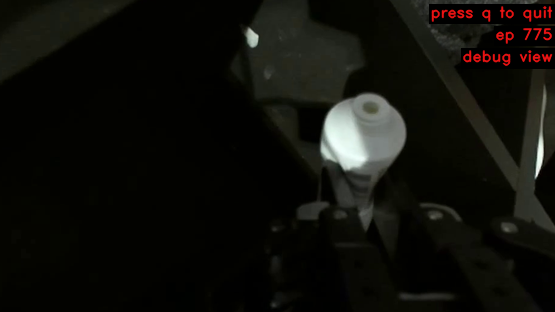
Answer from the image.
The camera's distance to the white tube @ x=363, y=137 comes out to 14.7 cm.
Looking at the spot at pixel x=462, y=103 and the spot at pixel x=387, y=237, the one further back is the spot at pixel x=462, y=103.
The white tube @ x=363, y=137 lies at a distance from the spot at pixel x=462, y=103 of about 11.6 cm.
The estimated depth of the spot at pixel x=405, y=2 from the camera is 22.4 cm.
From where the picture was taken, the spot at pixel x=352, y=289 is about 8.9 cm away.
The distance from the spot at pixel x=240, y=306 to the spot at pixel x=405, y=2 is 18.3 cm.
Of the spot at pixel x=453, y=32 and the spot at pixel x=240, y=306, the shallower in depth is the spot at pixel x=240, y=306.
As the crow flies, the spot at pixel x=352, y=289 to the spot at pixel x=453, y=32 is 36.6 cm.
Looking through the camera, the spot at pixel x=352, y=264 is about 9.7 cm away.
